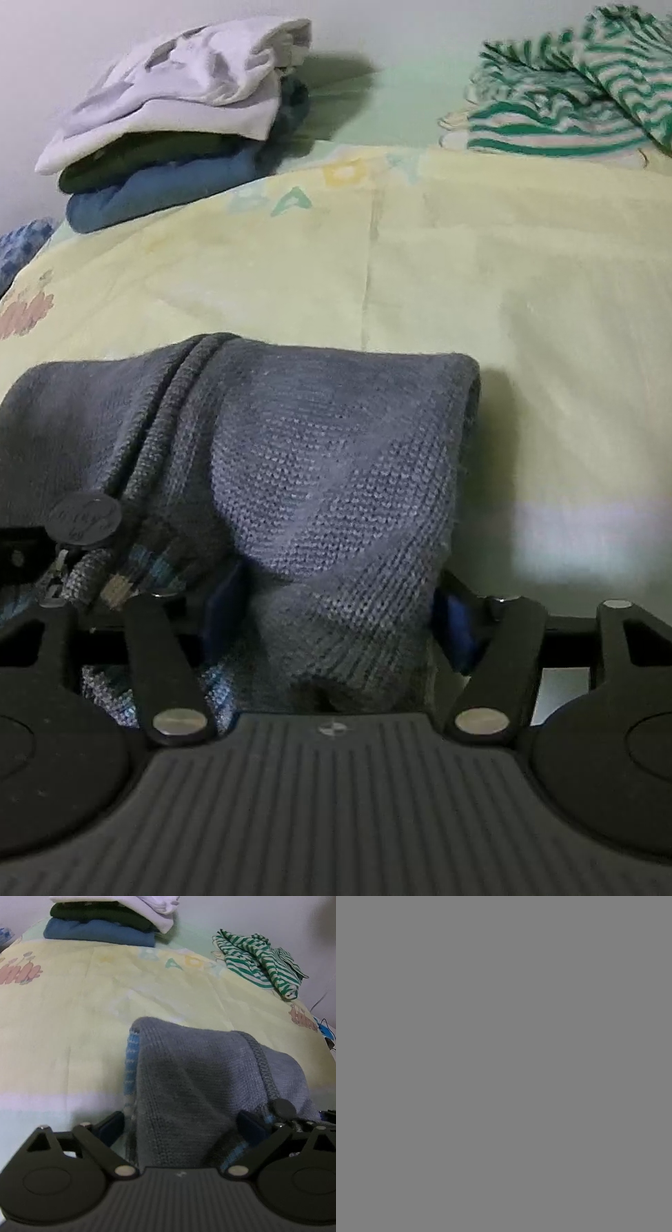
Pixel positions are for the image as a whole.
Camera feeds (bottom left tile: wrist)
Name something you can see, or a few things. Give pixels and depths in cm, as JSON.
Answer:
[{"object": "pale yellow sheet", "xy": [47, 1030], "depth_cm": 17.8}]

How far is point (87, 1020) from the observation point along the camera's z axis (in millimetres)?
200

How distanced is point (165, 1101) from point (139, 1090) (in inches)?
0.70

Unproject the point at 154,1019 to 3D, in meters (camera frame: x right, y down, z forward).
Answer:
(-0.011, -0.035, 0.150)

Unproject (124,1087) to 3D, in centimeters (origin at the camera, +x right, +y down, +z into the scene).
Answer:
(-3.9, 2.1, 16.9)

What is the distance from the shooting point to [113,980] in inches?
9.72

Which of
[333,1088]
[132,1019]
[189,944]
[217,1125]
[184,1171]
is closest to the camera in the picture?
[184,1171]

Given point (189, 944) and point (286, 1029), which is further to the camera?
point (189, 944)

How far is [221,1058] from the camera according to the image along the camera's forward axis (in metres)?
0.148

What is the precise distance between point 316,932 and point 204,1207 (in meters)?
0.846

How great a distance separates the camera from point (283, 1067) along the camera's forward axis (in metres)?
0.172

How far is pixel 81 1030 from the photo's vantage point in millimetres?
191

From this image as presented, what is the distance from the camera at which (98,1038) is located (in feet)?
0.631

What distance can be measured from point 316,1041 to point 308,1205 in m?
0.462

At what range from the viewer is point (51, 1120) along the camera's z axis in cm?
13.7

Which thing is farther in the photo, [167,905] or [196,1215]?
[167,905]

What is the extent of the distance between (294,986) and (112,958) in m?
0.402

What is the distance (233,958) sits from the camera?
1.253 feet
